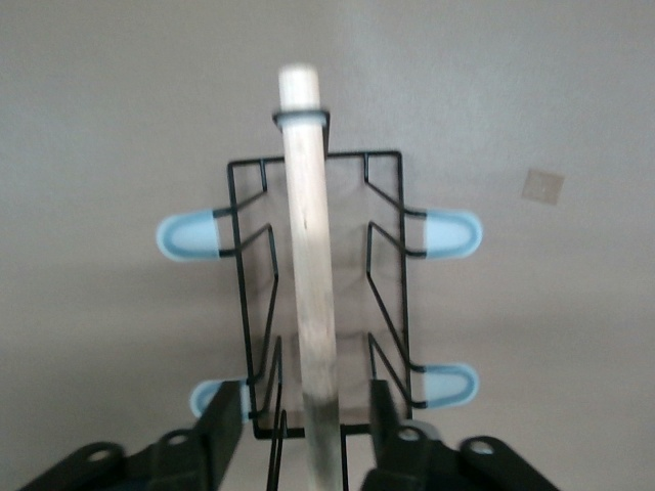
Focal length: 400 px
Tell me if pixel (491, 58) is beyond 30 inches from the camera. No
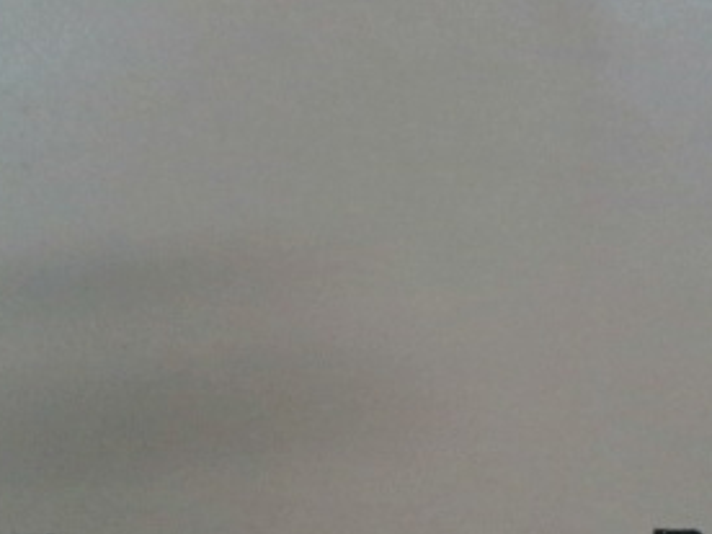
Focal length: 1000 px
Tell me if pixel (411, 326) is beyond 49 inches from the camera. No
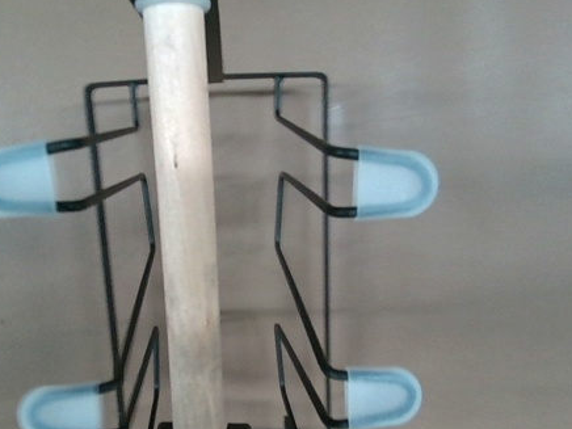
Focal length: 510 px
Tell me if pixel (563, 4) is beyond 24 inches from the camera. No
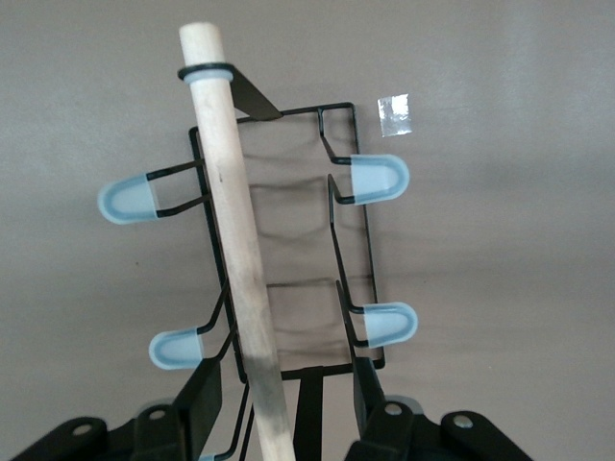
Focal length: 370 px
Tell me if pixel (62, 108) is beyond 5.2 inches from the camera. Yes
